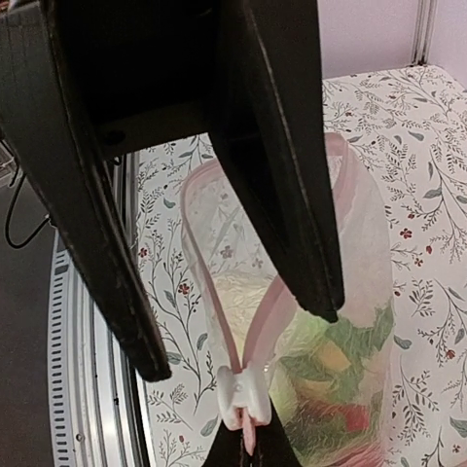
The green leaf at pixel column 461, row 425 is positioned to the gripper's right.
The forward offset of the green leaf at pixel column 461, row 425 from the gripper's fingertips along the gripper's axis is 4 inches.
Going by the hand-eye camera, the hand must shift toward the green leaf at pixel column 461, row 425 down.
